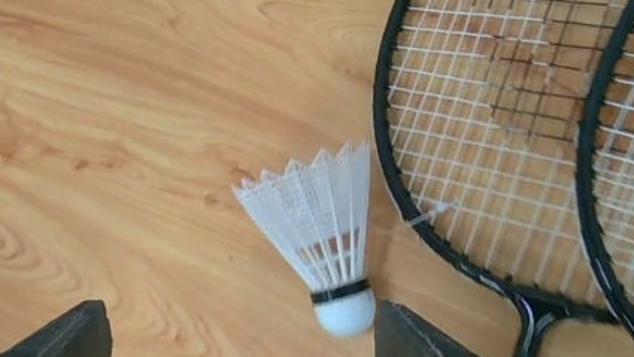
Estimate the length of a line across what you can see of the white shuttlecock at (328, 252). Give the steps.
True size ≈ 7.6 cm
Edge pixels: (299, 163), (356, 333)
Apparent size = √((356 - 299)² + (333 - 163)²) = 179 px
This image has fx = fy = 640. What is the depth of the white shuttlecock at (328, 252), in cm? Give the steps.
Distance from the camera = focal length · true size / apparent size = 640 · 7.6 / 179 = 27.2 cm
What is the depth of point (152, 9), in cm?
37.8
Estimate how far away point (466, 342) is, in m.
0.27
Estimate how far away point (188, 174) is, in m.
0.35
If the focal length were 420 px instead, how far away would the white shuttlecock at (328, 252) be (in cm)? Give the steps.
Distance from the camera = focal length · true size / apparent size = 420 · 7.6 / 179 = 17.8 cm
